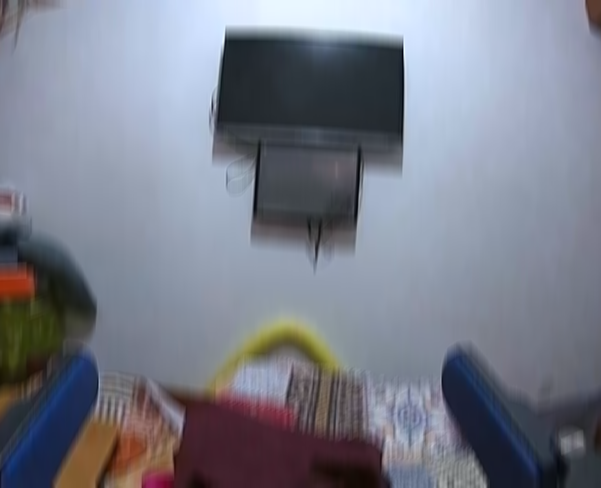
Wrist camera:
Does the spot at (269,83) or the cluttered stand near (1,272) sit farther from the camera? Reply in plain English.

The spot at (269,83) is the farther one.

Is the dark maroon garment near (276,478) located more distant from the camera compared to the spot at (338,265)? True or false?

False.

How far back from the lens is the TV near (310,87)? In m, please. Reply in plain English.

Roughly 1.57 m from the viewpoint.

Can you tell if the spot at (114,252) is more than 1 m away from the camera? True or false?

True.

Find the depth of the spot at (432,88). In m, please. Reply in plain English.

Around 1.62 m.

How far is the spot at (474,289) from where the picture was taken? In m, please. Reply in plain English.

Close to 1.68 m.

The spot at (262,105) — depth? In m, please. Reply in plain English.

1.58 m.

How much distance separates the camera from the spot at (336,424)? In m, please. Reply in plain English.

I'd say 0.82 m.

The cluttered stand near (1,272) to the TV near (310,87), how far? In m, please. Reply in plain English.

Looks like 1.36 m.

